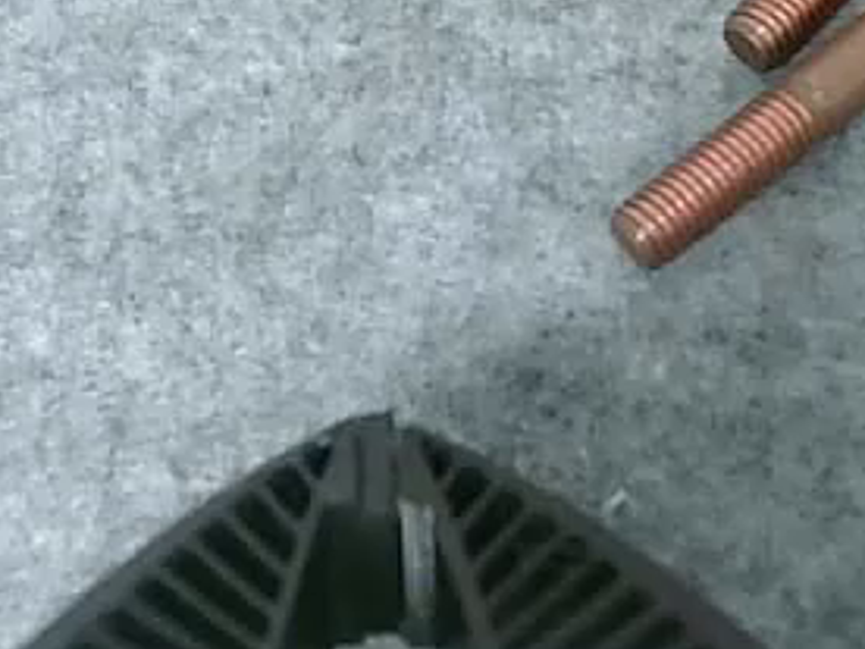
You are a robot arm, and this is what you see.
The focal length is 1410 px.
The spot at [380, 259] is 0.0 cm above the work surface.
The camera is 16.7 cm above the work surface.
